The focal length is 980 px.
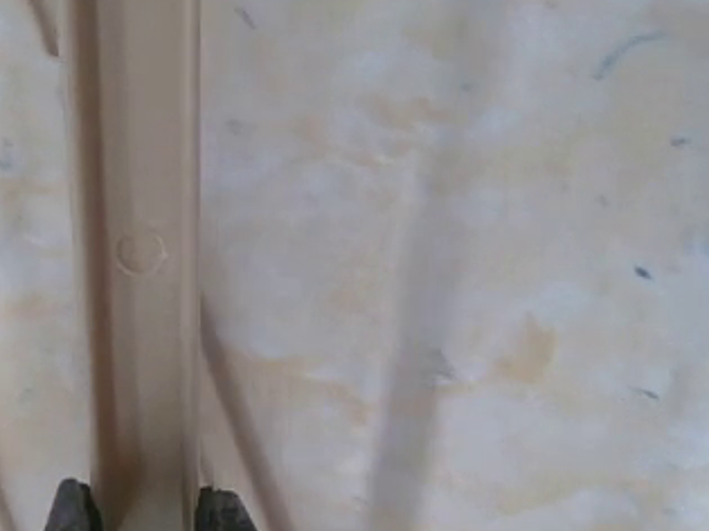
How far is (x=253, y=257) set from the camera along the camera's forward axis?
300 millimetres

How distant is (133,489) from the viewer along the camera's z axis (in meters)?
0.135

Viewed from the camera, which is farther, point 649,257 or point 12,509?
point 12,509

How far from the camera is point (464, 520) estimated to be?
0.983 ft

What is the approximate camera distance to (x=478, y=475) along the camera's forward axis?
0.975ft

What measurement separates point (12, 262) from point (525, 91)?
16.9cm

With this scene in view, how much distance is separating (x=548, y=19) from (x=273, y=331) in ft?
0.382

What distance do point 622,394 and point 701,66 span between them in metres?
0.089

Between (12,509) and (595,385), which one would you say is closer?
(595,385)

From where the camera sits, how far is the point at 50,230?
1.017 ft

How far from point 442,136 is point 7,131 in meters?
0.138

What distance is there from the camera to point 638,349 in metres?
0.285

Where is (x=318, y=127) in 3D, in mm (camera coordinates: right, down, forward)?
(-12, -40, 291)

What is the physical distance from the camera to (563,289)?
0.286 metres

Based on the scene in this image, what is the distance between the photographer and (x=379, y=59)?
286 millimetres

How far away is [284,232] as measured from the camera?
29.7 cm

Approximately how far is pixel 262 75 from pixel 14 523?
178 mm

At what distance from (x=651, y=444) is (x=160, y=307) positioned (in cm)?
19.7

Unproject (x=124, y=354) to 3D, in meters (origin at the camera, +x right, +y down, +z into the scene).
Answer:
(-0.032, 0.012, 0.131)

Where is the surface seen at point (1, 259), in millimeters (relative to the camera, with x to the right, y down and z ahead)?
(-118, -2, 315)
